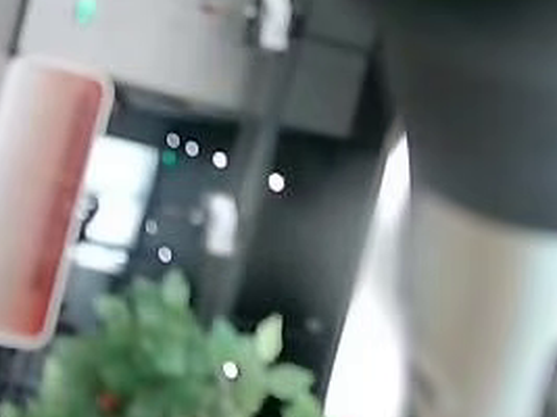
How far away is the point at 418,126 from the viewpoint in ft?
0.322

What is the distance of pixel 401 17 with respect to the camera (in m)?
0.086

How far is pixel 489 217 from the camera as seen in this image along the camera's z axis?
0.103 m

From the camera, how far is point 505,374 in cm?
12.5

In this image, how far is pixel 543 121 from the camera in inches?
3.46

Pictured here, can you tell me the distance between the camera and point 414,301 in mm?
126

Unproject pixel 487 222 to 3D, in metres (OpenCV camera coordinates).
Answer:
(0.030, 0.002, 0.103)

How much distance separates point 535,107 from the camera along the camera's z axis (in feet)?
0.284

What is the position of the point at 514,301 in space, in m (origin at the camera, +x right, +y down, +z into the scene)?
(0.037, 0.015, 0.112)

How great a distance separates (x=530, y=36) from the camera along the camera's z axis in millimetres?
80

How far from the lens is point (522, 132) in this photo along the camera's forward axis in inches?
3.54
